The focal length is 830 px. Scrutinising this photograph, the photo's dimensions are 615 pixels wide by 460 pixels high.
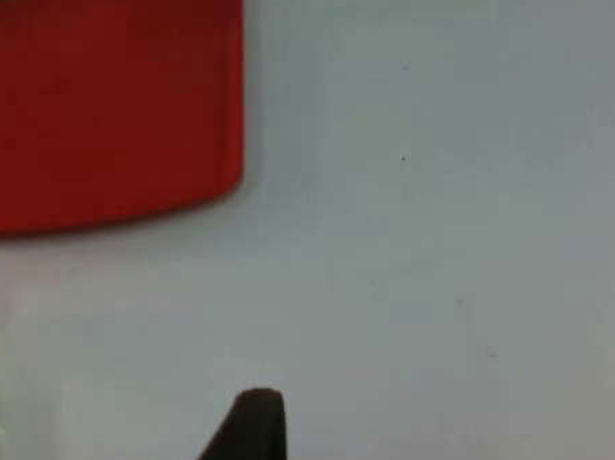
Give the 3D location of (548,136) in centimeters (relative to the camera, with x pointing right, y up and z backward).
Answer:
(15.3, 6.0, -53.0)

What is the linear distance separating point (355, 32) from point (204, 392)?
0.992 ft

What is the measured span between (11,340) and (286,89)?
0.800ft

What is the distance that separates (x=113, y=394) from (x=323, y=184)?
0.587 feet

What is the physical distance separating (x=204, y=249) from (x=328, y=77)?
0.545 feet

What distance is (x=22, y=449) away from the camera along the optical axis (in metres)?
0.423

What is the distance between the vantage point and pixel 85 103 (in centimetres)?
57.8

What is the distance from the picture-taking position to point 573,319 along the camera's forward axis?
0.444 meters

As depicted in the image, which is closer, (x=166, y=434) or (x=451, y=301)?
(x=166, y=434)

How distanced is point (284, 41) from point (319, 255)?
0.199 meters

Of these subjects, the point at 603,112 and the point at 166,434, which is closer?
the point at 166,434

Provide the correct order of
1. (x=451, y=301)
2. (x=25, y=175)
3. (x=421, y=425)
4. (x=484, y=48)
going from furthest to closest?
1. (x=484, y=48)
2. (x=25, y=175)
3. (x=451, y=301)
4. (x=421, y=425)

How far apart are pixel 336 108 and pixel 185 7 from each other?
163mm

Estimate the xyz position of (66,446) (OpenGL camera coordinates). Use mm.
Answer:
(-120, -108, -422)

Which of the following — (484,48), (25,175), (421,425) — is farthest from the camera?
(484,48)

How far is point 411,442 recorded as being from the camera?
0.408 m

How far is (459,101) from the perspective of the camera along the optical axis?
55.6cm

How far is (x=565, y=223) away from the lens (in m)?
0.485

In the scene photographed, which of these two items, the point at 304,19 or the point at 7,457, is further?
the point at 304,19

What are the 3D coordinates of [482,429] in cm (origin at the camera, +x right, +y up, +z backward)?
(8.6, -9.8, -41.0)

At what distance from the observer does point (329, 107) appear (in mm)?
562

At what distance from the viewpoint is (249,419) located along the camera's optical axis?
10.4cm

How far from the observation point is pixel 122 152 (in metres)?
0.545
